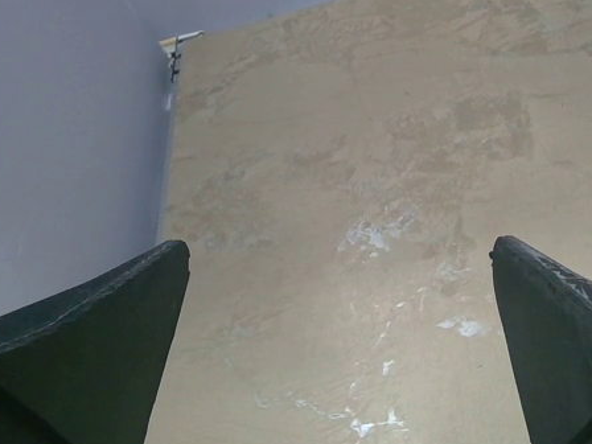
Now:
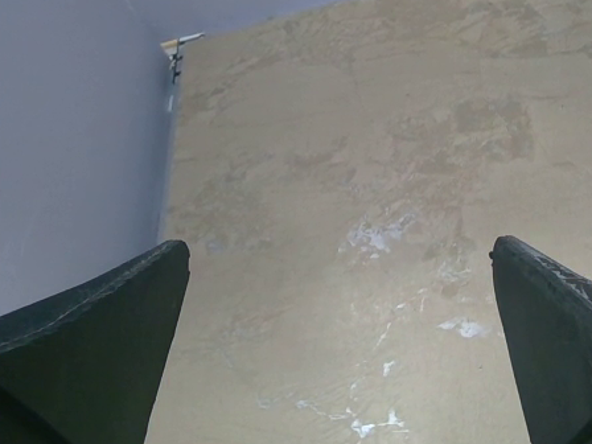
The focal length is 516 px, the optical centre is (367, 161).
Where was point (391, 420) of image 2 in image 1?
[391, 420]
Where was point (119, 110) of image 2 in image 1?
[118, 108]
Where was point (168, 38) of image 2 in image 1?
[167, 37]
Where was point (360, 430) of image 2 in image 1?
[359, 429]
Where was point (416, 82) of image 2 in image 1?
[416, 80]
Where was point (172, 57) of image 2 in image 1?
[171, 55]
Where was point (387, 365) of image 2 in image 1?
[387, 364]
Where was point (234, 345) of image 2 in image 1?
[233, 344]
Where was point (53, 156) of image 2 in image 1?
[51, 155]
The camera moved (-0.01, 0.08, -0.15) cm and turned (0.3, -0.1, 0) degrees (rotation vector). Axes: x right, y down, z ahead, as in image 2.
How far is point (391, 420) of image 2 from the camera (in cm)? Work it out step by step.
Same point in image 1: (391, 420)
Lens distortion: small
With the camera's turn undone = (391, 420) rotated by (-0.3, 0.1, 0) degrees = (392, 423)
Shift in y = 423 - 420 = 3 px, too small to triangulate
Estimated depth: about 39.7 cm
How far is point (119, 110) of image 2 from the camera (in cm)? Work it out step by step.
Same point in image 1: (118, 108)
Lens distortion: small
With the camera's turn undone = (118, 108) rotated by (-0.3, 0.1, 0) degrees = (119, 111)
Shift in y = 111 - 110 = 1 px, too small to triangulate
Estimated depth: about 58.4 cm
